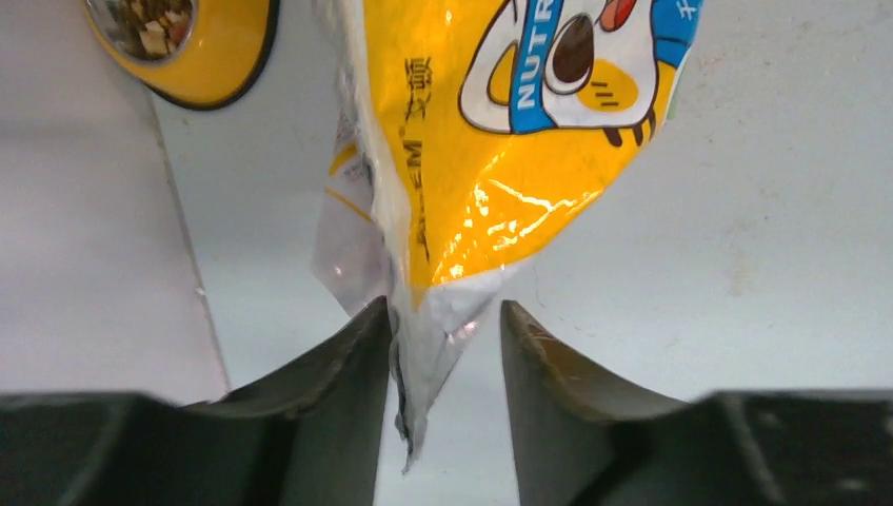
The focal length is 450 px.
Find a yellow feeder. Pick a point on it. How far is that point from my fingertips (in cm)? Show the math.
Where the fingertips would meet: pixel (442, 308), depth ≈ 14.9 cm
Yellow feeder: pixel (194, 44), depth ≈ 37.8 cm
Forward = object depth − fingertip depth = 37.8 − 14.9 = 22.9 cm
Right of the fingertips ≈ -21.3 cm
Down from the fingertips ≈ -19.4 cm
Total distance = √(forward² + right² + down²) = √(22.9² + (-21.3)² + (-19.4)²) = 36.8 cm
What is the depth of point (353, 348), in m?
0.100
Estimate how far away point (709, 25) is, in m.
0.283
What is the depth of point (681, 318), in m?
0.345
